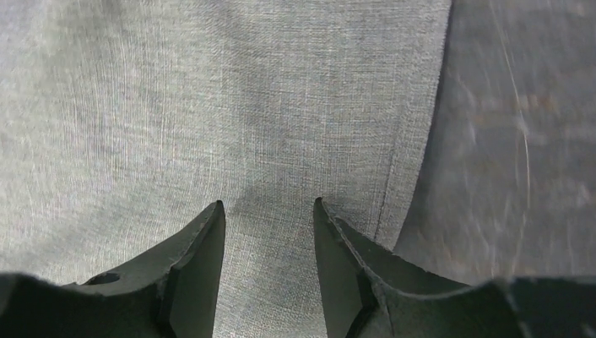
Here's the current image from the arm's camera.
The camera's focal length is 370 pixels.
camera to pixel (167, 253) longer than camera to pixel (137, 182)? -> no
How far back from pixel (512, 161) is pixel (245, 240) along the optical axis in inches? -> roughly 0.9 inches
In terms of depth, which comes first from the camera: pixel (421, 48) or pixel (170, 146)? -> pixel (421, 48)
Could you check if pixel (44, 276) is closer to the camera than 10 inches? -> yes
